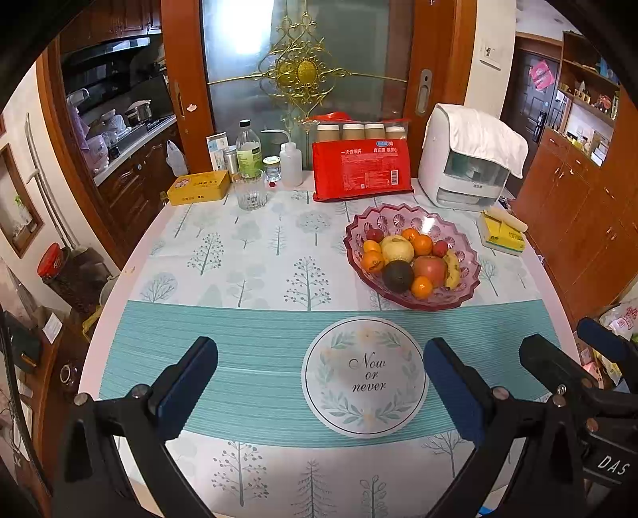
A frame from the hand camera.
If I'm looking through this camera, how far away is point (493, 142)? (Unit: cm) 44.6 cm
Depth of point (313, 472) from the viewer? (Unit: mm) 254 mm
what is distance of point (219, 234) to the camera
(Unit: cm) 55.5 cm
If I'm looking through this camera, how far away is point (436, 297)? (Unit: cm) 41.0 cm
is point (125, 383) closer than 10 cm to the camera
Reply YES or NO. NO
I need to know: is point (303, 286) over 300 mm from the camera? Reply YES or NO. YES
